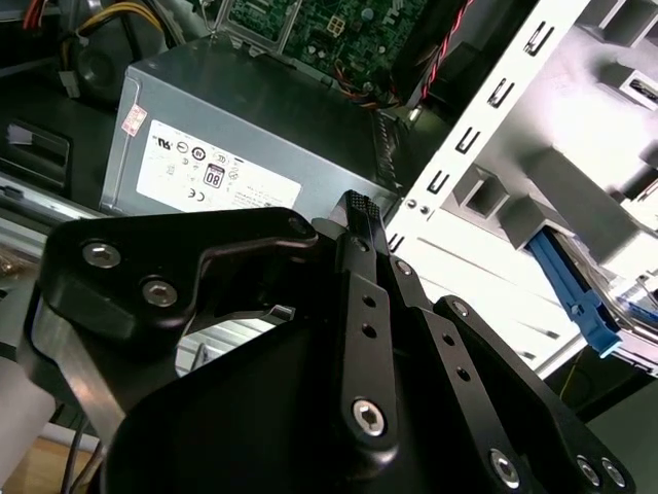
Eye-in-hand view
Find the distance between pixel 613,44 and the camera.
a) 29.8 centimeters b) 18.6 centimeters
a
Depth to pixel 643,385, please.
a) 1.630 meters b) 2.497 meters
a
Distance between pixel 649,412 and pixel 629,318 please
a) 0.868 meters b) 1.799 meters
b
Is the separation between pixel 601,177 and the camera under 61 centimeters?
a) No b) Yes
b
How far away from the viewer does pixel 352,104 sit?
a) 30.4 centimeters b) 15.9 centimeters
a
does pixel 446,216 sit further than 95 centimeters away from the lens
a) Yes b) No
b
